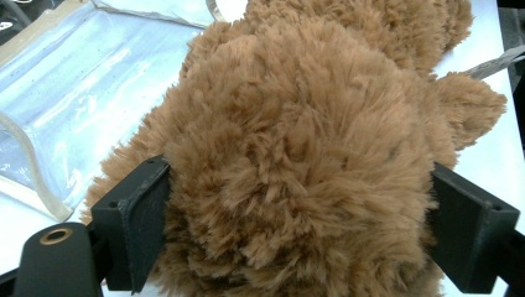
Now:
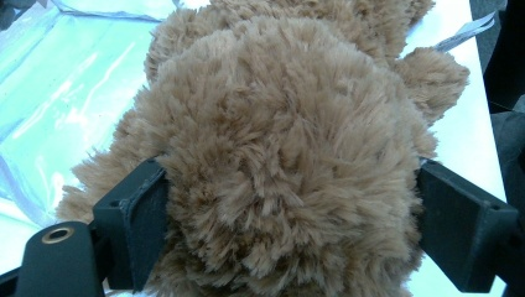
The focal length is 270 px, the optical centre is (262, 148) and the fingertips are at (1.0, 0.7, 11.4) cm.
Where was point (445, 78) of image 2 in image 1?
[481, 100]
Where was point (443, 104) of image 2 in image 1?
[478, 127]
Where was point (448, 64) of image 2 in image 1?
[484, 88]
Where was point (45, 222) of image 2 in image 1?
[61, 212]
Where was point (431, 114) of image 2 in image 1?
[465, 135]
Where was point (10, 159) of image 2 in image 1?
[35, 145]
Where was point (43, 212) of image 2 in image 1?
[61, 202]
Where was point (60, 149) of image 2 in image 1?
[83, 139]
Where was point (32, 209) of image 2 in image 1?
[51, 199]
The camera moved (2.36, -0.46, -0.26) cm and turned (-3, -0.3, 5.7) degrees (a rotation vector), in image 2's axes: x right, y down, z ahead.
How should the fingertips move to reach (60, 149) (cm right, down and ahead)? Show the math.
Same point in image 1: (83, 139)
Lens distortion: small
Corrected for the turn = (83, 139) rotated by (3, 0.3, -5.7) degrees = (84, 143)
Shift in x = 84 - 60 = 24 px
Pixels from centre = 84 - 262 = -178 px
Depth = (focal length * move right - pixels from centre * move ahead) / shift = (270 * 2.36 - (-178) * (-0.26)) / 24 = (637.2 - 46.28) / 24 = 590.92 / 24 = 24.6 cm
Right of the camera ~ -18.7 cm
Down from the camera ~ 0.0 cm
Offset = (right, down, depth) - fingertips = (-18.7, 0.0, 24.6) - (1.0, 0.7, 11.4) = (-19.7, -0.7, 13.2) cm
Between the fingers? no
